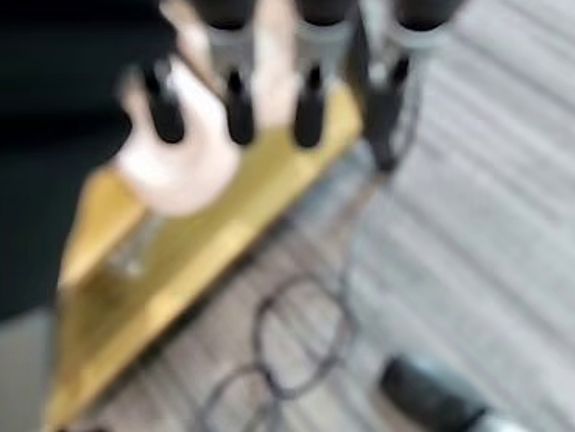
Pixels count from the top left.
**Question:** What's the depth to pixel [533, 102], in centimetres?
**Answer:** 61.0 centimetres.

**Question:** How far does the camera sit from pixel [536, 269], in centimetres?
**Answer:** 56.5 centimetres.

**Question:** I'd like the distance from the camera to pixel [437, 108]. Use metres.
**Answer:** 0.639 metres.

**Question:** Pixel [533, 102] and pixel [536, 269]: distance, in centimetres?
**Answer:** 20.4 centimetres.

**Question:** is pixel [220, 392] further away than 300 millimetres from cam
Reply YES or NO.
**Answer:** YES.

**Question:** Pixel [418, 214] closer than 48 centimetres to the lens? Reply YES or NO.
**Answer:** NO.

